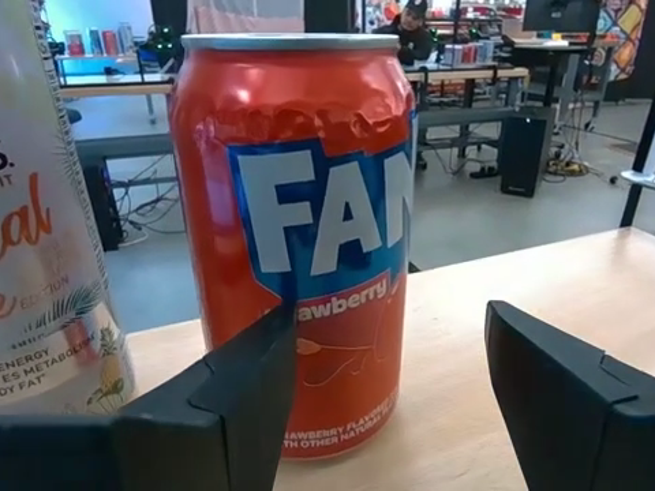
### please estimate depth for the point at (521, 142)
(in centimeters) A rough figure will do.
around 317 centimeters

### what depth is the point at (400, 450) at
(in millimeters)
around 145 millimeters

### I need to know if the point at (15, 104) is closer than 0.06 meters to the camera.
no

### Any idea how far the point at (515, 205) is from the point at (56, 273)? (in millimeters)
around 3295 millimeters

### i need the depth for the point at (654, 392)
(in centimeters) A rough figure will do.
around 6 centimeters

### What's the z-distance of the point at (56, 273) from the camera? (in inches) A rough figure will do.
around 5 inches

